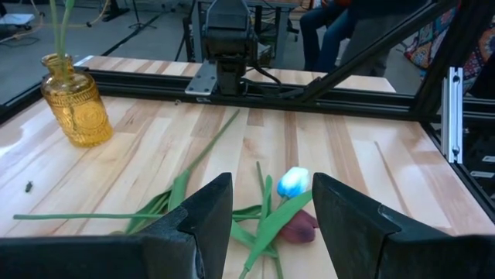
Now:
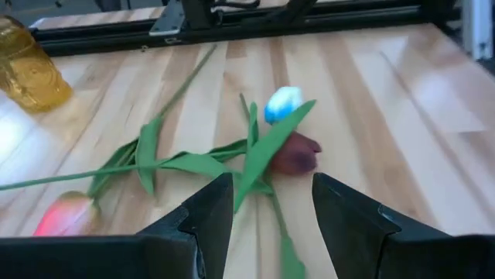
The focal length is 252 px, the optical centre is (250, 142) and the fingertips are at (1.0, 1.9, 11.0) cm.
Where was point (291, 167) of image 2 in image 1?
[295, 237]
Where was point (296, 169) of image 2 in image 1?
[299, 239]
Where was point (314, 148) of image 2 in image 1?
[314, 224]
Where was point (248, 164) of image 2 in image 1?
[261, 231]
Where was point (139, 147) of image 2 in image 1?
[172, 199]
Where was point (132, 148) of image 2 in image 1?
[164, 198]
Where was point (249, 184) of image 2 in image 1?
[260, 249]
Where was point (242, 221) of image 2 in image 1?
[251, 276]
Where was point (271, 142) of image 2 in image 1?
[282, 215]
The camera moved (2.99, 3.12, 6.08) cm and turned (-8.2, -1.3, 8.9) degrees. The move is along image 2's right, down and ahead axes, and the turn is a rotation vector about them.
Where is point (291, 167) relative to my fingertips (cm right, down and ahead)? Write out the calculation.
Same point in image 1: (295, 237)
Lens distortion: small
Corrected for the turn = (295, 237) rotated by (8.2, 1.3, -8.9) degrees = (310, 190)
Disparity in y = 190 − 167 = 23 px
Pixels from centre = 190 − 142 = 48 px
Depth = (focal length × move down − pixels from centre × move ahead) ÷ disparity = (252 × 3.12 − 48 × 6.08) ÷ 23 = (786.24 − 291.84) ÷ 23 = 494.4 ÷ 23 = 21.5 cm
Right of the camera = (x − centre x) × depth ÷ focal length = (291 − 250) × 21.5 ÷ 252 = 3.5 cm
Down from the camera = (y − centre y) × depth ÷ focal length = (167 − 142) × 21.5 ÷ 252 = 2.1 cm
Offset = (right, down, depth) − fingertips = (3.5, 2.1, 21.5) − (1.0, 1.9, 11.0) = (2.5, 0.2, 10.5) cm
Is that point where the fingertips would close? no
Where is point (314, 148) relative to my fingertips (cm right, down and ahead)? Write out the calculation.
Same point in image 1: (314, 224)
Lens distortion: small
Corrected for the turn = (314, 224) rotated by (8.2, 1.3, -8.9) degrees = (327, 175)
Disparity in y = 175 − 148 = 27 px
Pixels from centre = 175 − 142 = 33 px
Depth = (focal length × move down − pixels from centre × move ahead) ÷ disparity = (252 × 3.12 − 33 × 6.08) ÷ 27 = (786.24 − 200.64) ÷ 27 = 585.6 ÷ 27 = 21.7 cm
Right of the camera = (x − centre x) × depth ÷ focal length = (314 − 250) × 21.7 ÷ 252 = 5.5 cm
Down from the camera = (y − centre y) × depth ÷ focal length = (148 − 142) × 21.7 ÷ 252 = 0.5 cm
Offset = (right, down, depth) − fingertips = (5.5, 0.5, 21.7) − (1.0, 1.9, 11.0) = (4.5, -1.4, 10.7) cm
Is that point where the fingertips would close? no
